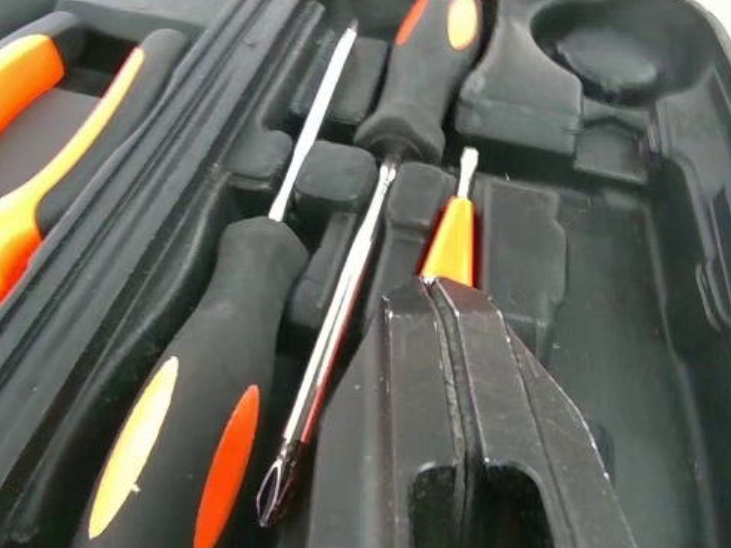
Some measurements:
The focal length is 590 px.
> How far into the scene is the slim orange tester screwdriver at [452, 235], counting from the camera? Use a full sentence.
Relative to the camera, the slim orange tester screwdriver at [452, 235] sits at a depth of 13.2 centimeters.
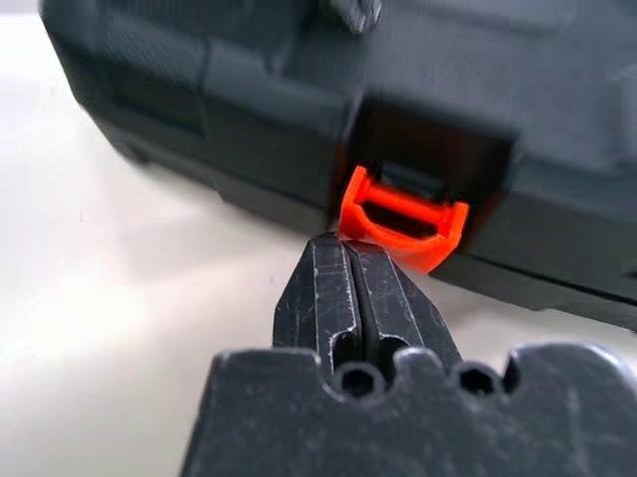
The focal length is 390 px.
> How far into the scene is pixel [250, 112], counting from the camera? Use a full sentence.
Relative to the camera, pixel [250, 112] sits at a depth of 9.1 centimeters.
